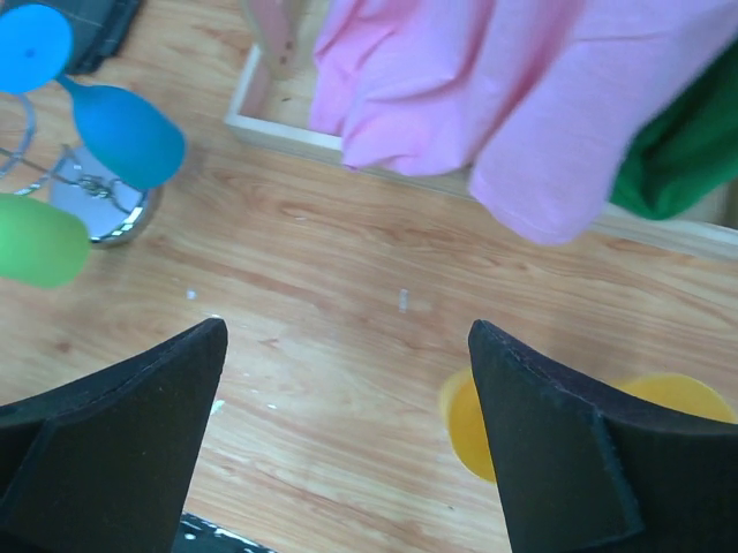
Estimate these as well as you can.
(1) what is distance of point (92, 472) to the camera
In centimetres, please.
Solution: About 7.8 cm.
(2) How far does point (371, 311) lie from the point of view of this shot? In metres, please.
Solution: Approximately 0.505 m.
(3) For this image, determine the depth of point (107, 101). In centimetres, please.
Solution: 40.5 cm, roughly.
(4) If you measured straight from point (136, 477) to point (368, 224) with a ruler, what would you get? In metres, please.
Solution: My estimate is 0.448 m.
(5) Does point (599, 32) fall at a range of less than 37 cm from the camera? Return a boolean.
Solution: true
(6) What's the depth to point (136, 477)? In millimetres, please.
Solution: 92 mm, roughly.
